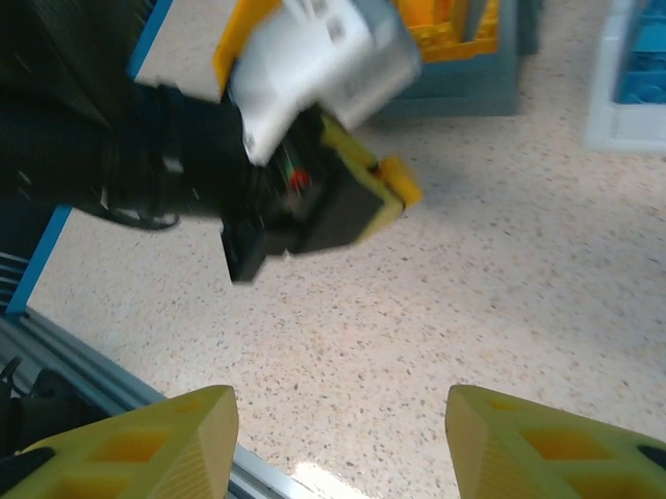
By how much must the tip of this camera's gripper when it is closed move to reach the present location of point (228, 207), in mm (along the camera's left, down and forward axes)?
(49, -56, 91)

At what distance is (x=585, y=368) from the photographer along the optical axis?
0.797 feet

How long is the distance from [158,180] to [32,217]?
657 millimetres

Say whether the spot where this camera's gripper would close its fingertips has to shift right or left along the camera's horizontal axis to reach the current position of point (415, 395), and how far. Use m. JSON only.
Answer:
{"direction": "right", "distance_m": 0.056}

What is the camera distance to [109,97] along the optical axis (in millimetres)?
134

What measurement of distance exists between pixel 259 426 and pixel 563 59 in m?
0.38

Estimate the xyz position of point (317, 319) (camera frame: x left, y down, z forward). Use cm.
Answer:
(1.4, 5.6, 34.5)

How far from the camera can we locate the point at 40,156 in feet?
0.45

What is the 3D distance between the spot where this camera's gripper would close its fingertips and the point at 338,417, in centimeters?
23.3

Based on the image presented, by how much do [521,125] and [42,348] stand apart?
0.63 metres

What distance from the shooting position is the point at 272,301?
0.38 meters

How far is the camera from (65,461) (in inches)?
2.36

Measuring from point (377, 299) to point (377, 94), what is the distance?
187 millimetres

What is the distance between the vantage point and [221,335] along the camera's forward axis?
0.39 meters

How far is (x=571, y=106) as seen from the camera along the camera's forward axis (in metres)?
0.30

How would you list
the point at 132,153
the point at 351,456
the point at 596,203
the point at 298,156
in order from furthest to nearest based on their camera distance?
the point at 351,456 > the point at 596,203 > the point at 298,156 > the point at 132,153

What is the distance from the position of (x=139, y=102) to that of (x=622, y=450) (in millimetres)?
175

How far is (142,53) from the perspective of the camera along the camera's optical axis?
69.4cm

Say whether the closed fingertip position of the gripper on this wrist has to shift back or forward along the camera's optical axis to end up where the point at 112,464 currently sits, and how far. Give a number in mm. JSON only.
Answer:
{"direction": "back", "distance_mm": 34}

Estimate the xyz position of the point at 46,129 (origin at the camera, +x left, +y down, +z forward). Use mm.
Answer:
(97, -42, 135)

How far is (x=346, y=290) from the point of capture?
341 millimetres

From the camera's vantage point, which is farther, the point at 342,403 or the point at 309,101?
the point at 342,403

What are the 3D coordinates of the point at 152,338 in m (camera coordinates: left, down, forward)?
(0.197, 0.092, 0.439)

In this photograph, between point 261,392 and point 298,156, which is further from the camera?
point 261,392

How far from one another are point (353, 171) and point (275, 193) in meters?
0.05

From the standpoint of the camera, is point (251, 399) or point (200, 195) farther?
point (251, 399)

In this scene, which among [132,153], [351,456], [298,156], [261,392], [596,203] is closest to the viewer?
[132,153]
